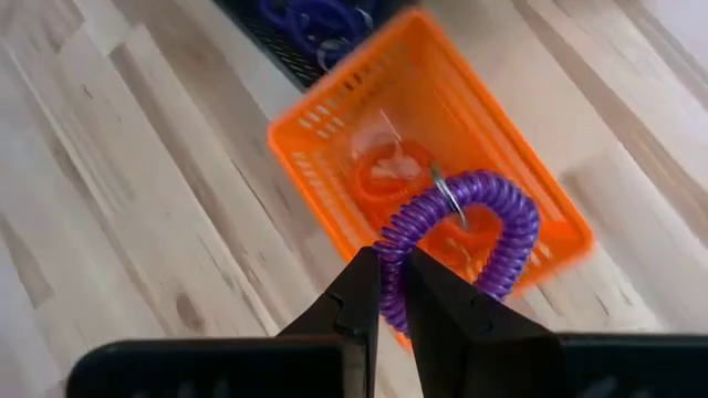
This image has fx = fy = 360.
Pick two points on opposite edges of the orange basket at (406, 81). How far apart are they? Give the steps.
Real size: about 11.3 cm
Edges: (338, 249), (509, 120)
Apparent size = sqrt((509 - 338)^2 + (249 - 120)^2) = 214 px
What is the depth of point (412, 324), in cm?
9.1
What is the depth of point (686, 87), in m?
0.206
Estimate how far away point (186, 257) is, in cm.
29.7
